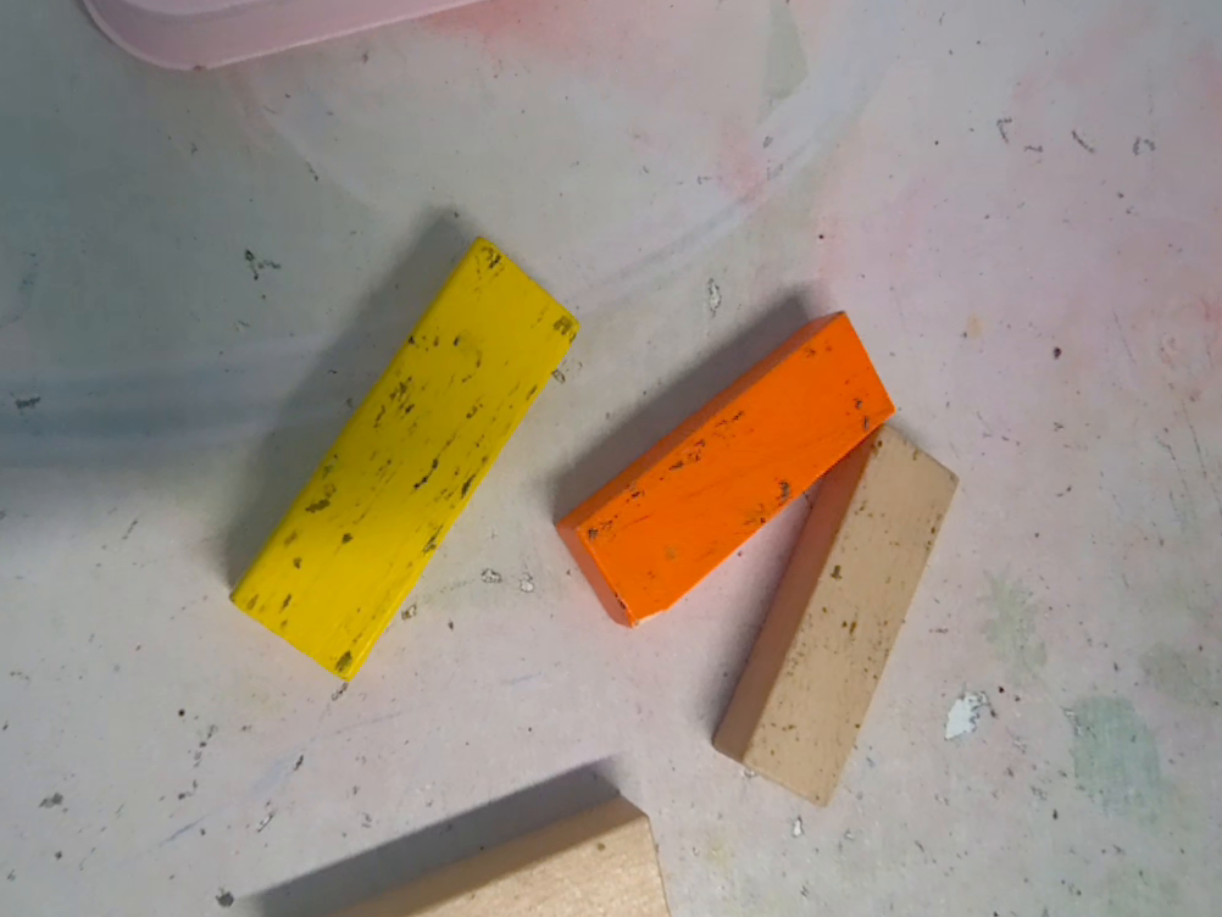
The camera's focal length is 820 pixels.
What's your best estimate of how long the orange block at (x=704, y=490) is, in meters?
around 0.090 m
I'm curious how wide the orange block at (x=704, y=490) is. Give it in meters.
around 0.031 m
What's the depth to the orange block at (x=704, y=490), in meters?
around 0.194 m
